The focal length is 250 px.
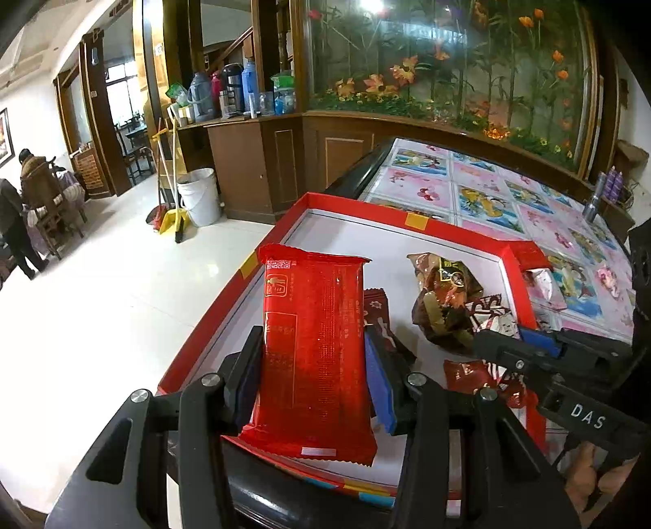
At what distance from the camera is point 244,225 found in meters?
1.727

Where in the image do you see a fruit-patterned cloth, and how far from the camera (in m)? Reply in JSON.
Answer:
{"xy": [488, 191], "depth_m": 0.410}

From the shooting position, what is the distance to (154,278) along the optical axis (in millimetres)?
1366

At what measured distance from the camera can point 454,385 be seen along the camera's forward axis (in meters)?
0.139

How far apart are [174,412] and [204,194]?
179.2 centimetres

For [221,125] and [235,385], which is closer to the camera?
[235,385]

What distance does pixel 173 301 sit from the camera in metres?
1.234

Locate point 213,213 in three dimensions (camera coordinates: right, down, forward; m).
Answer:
(-0.737, -0.396, 1.725)

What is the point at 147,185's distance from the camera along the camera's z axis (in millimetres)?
2637

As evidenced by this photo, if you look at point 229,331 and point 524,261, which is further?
point 524,261

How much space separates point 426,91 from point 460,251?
4.162 feet

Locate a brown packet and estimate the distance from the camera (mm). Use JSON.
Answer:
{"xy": [443, 301], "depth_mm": 160}

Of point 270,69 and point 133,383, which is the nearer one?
point 133,383

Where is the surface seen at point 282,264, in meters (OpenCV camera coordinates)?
(-0.015, -0.001, 0.126)

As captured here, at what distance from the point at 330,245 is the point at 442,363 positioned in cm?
16.1

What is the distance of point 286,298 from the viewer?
118 millimetres

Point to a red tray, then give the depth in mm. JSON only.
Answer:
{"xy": [366, 205], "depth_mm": 282}

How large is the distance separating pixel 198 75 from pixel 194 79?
1.38 inches

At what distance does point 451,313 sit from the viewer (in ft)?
0.498

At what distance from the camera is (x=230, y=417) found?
0.209ft

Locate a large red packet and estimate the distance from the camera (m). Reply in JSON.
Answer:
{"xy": [313, 309], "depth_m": 0.116}
